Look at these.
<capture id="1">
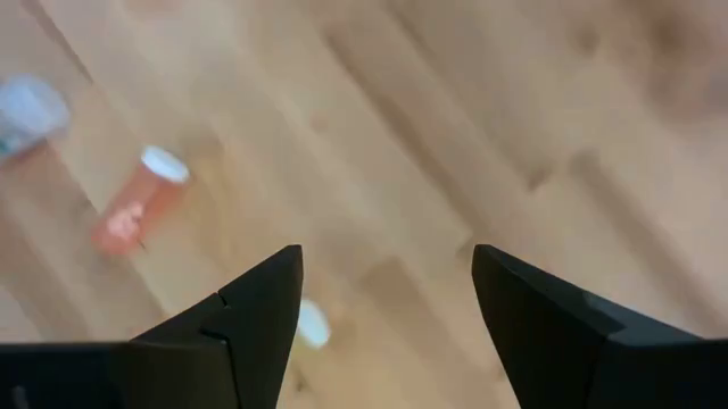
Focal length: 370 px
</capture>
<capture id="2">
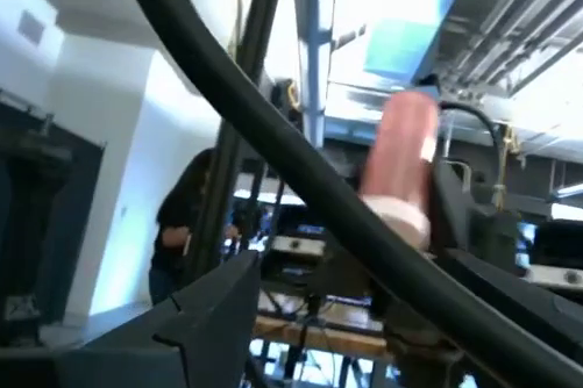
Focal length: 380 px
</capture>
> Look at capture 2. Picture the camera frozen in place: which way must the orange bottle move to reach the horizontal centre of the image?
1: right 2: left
2
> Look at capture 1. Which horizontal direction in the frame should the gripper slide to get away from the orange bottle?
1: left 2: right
2
